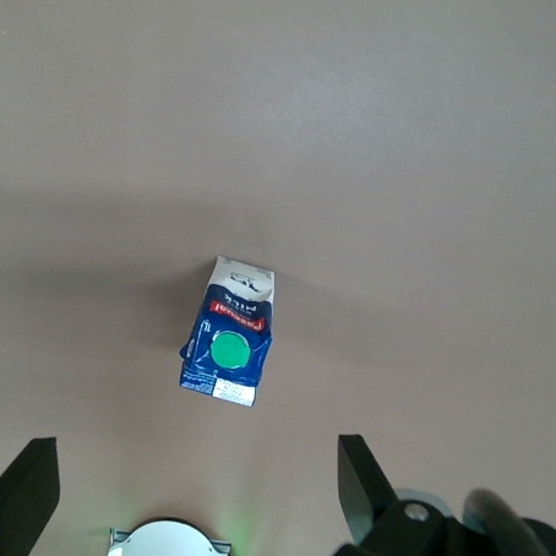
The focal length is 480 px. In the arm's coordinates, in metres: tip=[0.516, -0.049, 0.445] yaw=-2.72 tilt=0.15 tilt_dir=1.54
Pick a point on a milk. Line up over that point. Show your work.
Milk: pixel (229, 343)
Spot straight below the gripper: (239, 231)
Error right in the picture ≈ -0.003 m
Error up in the picture ≈ -0.067 m
Picture right, in the arm's axes = (cos(yaw), sin(yaw)) = (cos(-2.72), sin(-2.72)) = (-0.912, -0.409)
Picture up, in the arm's axes = (-sin(yaw), cos(yaw)) = (0.409, -0.912)
Move = error right × picture right + error up × picture up = -0.003 × (-0.912, -0.409) + (-0.067) × (0.409, -0.912) = (-0.025, 0.062) m
Goal = tip + move = (0.516, -0.049) + (-0.025, 0.062) = (0.491, 0.013) m
Length of the move = √((-0.025)² + 0.062²) = 0.067 m
Lined up before moving (within 0.02 m)? 0.067 ≥ 0.02, so no
